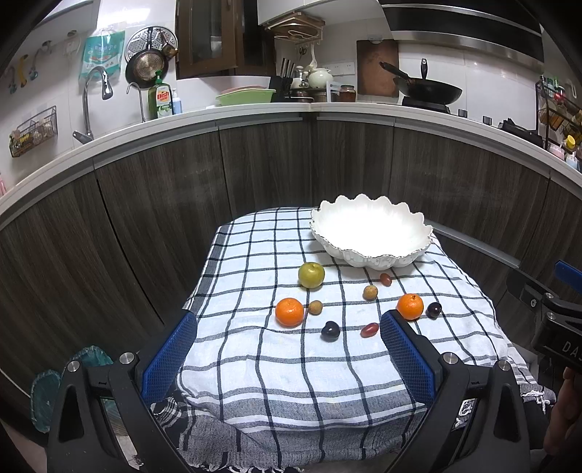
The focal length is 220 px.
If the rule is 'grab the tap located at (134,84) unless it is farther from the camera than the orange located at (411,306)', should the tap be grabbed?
No
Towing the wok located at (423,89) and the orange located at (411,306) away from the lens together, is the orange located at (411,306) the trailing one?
Yes
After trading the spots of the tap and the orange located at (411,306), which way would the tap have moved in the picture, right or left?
Right
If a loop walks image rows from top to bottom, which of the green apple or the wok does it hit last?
The green apple
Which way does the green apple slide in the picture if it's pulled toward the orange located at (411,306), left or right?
Right
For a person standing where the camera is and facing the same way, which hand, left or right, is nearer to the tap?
Left
